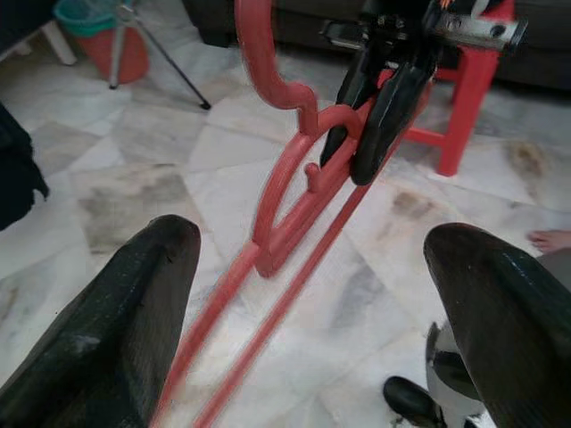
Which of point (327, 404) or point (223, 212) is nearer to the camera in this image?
point (327, 404)

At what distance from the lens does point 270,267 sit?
0.649 ft

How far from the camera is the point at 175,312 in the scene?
3.17 inches

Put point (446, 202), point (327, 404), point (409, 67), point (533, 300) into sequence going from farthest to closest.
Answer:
point (446, 202), point (327, 404), point (409, 67), point (533, 300)

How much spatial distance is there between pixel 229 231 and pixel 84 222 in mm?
430

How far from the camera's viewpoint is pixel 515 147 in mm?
1124

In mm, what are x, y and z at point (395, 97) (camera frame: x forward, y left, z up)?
(198, -57, 65)

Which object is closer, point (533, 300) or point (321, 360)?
point (533, 300)

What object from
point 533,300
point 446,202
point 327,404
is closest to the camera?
point 533,300

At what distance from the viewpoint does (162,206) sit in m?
1.051

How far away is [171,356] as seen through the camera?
0.082m

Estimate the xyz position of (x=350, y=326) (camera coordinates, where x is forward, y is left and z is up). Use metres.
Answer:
(0.839, -0.137, -0.260)

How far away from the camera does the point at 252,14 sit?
4.31 inches

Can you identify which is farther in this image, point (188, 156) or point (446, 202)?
point (188, 156)

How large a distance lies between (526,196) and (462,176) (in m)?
0.180

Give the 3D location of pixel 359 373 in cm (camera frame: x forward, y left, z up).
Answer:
(78.3, -15.0, -34.4)

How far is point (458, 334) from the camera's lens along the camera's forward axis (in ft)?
0.279

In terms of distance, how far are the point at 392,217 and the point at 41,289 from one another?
0.951 metres

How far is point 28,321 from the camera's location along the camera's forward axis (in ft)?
2.909

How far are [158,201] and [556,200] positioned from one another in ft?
3.744

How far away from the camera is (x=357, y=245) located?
960 mm

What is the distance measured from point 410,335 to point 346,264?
225mm

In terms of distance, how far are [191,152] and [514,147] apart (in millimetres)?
1022
